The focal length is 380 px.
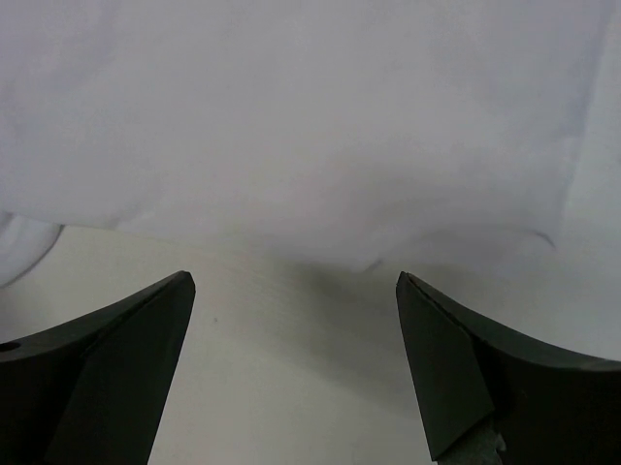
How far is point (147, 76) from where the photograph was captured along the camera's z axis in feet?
0.813

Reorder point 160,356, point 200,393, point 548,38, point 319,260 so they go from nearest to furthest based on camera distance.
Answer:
point 160,356
point 548,38
point 319,260
point 200,393

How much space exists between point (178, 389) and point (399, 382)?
16.8cm

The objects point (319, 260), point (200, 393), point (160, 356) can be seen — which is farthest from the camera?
point (200, 393)

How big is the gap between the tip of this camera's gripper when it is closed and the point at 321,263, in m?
0.087

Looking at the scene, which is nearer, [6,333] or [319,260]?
[319,260]

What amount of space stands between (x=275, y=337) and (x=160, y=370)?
0.468ft

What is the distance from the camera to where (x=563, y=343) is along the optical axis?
203mm

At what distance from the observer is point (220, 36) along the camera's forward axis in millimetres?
229

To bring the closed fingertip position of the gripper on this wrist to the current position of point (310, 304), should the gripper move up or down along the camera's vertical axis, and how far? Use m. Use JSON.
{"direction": "down", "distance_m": 0.026}

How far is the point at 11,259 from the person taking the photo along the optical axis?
31.7cm

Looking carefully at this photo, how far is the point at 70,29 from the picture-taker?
0.851 feet

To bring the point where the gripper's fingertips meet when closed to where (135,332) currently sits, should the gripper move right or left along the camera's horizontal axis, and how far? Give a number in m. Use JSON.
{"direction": "left", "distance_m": 0.040}

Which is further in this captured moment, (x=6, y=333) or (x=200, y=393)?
(x=6, y=333)

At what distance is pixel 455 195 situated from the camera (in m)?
0.206

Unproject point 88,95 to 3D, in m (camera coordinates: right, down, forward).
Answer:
(-0.156, -0.101, 0.264)

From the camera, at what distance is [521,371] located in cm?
6.3

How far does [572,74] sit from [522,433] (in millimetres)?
185

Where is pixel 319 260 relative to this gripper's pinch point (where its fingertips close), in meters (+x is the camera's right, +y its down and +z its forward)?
(0.012, -0.003, 0.086)

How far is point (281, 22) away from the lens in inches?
8.53

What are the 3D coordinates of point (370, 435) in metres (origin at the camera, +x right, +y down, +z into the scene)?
(0.039, 0.129, 0.247)

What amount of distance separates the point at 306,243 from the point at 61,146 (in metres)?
0.201

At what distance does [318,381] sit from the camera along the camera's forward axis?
9.88 inches

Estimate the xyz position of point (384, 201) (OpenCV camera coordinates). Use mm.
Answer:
(42, -21, 218)

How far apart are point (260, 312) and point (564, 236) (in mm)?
182

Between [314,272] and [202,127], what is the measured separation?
118mm

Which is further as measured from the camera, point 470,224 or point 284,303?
point 284,303
